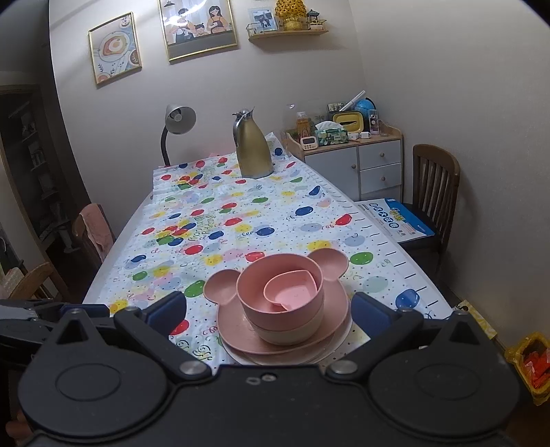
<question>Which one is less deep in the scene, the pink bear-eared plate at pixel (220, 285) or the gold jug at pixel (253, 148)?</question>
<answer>The pink bear-eared plate</answer>
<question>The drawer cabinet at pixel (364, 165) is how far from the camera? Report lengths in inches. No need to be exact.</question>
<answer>49 inches</answer>
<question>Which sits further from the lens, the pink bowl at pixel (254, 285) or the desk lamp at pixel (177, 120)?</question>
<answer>The desk lamp</answer>
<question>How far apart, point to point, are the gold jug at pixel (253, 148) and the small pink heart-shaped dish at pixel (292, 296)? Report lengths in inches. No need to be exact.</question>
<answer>30 inches</answer>
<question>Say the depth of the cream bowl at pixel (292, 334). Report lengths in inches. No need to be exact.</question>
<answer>12 inches</answer>
